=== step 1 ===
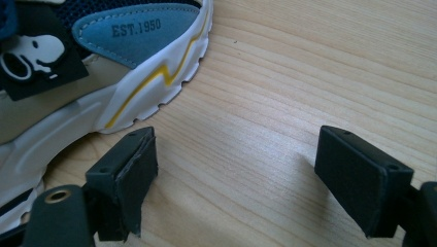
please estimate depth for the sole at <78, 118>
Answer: 0.09 m
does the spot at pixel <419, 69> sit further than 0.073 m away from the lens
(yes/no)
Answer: Yes
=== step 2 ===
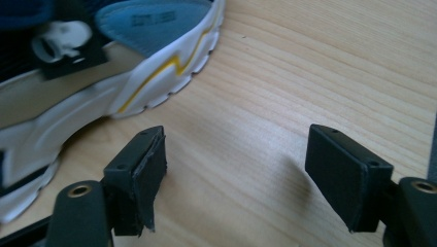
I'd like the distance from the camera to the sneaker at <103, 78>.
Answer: 0.10 m
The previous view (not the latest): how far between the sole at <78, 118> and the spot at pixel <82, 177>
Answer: 0.03 m
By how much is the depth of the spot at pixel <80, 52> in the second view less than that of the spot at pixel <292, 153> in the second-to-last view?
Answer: 0.04 m
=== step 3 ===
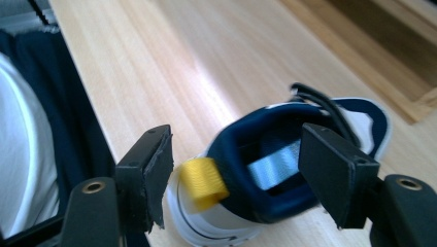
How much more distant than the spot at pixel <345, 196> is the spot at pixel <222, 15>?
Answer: 0.26 m
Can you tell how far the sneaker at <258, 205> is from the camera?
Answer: 0.11 m
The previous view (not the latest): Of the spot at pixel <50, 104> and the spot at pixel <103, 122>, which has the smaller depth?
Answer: The spot at pixel <50, 104>
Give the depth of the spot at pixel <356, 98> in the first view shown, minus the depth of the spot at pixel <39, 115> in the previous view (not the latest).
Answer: 0.04 m
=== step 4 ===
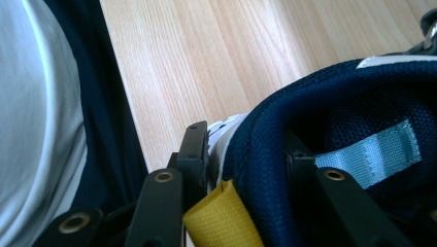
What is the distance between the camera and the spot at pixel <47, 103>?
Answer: 0.19 m
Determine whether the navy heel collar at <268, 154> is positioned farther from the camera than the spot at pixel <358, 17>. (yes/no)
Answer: No
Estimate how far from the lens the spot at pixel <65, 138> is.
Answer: 0.20 m
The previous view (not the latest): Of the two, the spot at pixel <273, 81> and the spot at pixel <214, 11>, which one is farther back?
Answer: The spot at pixel <214, 11>
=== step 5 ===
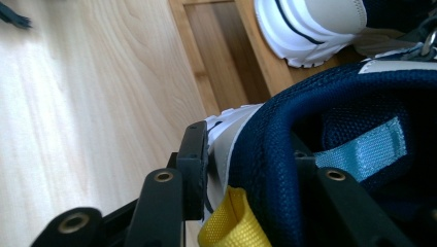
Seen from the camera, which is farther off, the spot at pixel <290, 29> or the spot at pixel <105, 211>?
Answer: The spot at pixel <105, 211>
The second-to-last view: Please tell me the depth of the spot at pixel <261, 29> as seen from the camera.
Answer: 0.17 m
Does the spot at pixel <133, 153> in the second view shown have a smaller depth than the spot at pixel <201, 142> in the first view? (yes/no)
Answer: Yes
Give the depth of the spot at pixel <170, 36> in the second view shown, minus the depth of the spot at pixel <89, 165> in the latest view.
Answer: -0.19 m
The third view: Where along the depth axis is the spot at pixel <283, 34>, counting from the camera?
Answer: 0.33 m
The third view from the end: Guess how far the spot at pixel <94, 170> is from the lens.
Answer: 0.26 m
